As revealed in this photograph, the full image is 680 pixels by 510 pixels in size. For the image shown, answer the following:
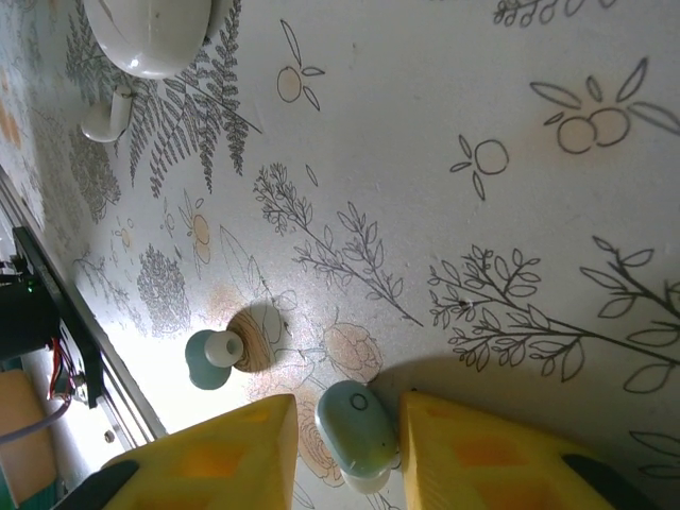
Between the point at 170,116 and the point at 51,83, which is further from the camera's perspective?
the point at 51,83

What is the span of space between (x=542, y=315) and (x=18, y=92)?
36.4 centimetres

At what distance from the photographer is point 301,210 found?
0.339 ft

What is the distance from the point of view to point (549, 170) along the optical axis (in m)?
0.061

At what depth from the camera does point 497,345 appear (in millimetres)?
74

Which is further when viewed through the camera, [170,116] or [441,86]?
[170,116]

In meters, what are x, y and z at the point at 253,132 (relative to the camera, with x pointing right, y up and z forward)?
(-0.024, 0.032, 0.110)

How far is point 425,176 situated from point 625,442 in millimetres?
53

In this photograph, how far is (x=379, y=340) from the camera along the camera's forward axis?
0.311 ft

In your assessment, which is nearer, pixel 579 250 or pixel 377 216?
pixel 579 250

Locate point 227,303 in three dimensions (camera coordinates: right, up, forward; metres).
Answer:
(-0.039, -0.017, 0.142)

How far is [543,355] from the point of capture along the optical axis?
0.069 meters

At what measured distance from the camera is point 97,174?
0.689 ft

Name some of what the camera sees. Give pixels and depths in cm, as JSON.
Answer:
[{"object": "pale teal earbud", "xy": [356, 425], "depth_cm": 9.3}]

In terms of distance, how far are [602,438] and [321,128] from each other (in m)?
0.078

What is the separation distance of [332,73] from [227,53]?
0.131 feet

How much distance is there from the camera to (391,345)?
0.304 feet

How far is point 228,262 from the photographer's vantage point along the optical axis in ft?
0.444
